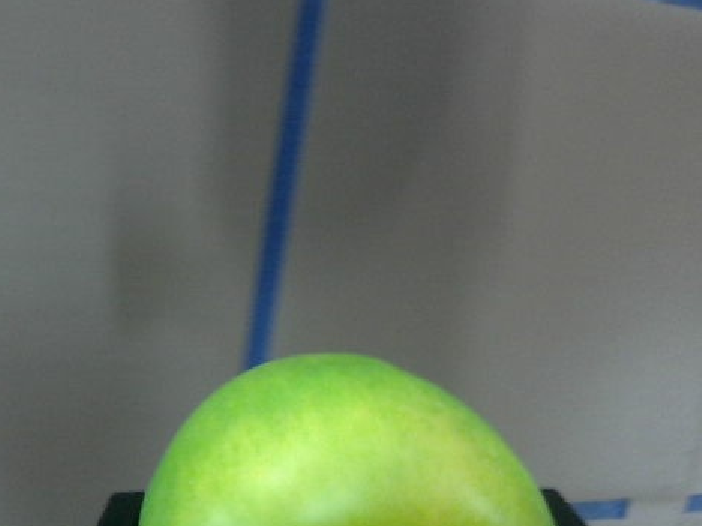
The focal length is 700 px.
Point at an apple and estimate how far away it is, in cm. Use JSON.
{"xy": [330, 489], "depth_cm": 11.7}
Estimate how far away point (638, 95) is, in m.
0.306
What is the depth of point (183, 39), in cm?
25.1
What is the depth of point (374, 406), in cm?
12.9
